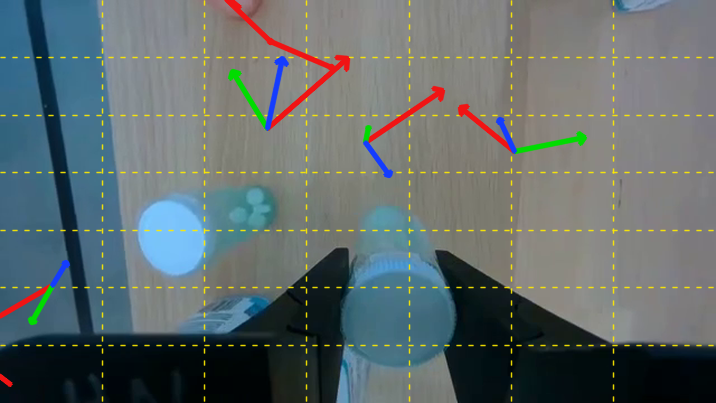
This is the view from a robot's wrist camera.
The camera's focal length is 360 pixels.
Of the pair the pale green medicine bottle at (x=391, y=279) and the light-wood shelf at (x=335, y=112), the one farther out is the light-wood shelf.
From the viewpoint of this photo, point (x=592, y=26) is 10.4 inches away.
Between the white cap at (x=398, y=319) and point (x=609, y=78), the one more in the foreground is the white cap at (x=398, y=319).
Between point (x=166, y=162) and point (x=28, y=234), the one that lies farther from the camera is point (x=28, y=234).
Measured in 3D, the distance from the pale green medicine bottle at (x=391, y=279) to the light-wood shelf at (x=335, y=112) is 4.2 inches.
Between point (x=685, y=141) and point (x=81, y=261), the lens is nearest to point (x=685, y=141).
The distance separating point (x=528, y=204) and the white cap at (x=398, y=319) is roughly 10.0 inches.
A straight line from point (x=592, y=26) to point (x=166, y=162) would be 12.0 inches long.
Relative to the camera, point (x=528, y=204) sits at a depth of 11.6 inches.
